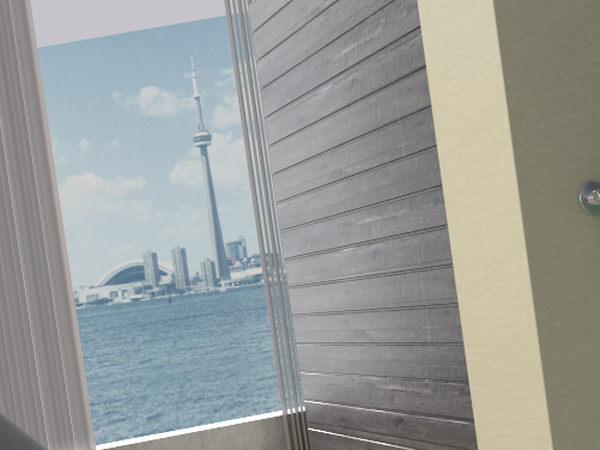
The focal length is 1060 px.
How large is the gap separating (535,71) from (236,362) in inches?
1315

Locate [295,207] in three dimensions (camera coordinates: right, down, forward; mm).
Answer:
(-20, -72, 4542)

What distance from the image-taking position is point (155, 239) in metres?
35.0

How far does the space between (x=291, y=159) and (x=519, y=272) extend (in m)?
3.12

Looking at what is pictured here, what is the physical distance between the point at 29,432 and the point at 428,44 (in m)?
3.61

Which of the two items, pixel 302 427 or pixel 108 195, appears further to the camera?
pixel 108 195

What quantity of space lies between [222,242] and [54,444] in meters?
29.9

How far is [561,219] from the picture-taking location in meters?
1.44

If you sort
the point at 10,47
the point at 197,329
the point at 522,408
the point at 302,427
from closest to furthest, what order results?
the point at 522,408 < the point at 10,47 < the point at 302,427 < the point at 197,329

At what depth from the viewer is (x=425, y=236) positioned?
3.50 m

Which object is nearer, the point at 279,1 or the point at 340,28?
the point at 340,28

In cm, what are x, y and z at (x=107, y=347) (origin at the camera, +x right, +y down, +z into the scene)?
(-637, 406, 3507)

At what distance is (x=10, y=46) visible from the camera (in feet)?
15.9

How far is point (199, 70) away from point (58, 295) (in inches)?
1206

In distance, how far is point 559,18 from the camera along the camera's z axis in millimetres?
1466

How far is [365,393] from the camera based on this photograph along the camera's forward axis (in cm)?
407

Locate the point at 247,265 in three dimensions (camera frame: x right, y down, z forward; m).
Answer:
(-1.70, 1.31, 34.46)

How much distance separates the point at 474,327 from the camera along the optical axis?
5.09ft

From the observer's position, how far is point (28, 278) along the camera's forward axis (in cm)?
479

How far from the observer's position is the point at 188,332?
34.7 meters

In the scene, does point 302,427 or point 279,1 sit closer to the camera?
point 279,1

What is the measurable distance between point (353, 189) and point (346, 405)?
35.8 inches

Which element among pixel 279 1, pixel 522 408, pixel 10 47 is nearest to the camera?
pixel 522 408
